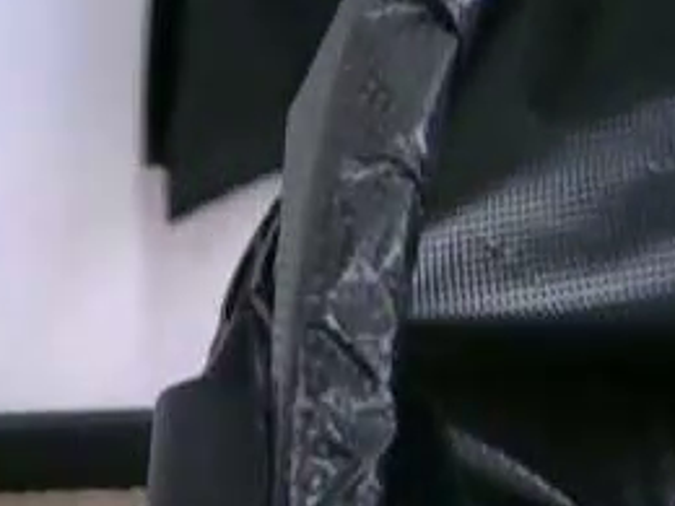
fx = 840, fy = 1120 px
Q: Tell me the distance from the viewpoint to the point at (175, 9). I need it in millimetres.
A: The point at (175, 9) sits about 370 mm away.
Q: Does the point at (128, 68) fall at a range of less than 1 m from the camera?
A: Yes
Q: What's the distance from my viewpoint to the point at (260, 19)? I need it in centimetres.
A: I'd estimate 37.9 cm.
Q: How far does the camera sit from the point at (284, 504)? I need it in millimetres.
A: The camera is 97 mm from the point at (284, 504).
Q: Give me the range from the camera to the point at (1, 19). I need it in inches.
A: Approximately 15.0 in.
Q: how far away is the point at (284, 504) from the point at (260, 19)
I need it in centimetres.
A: I get 30.1 cm.
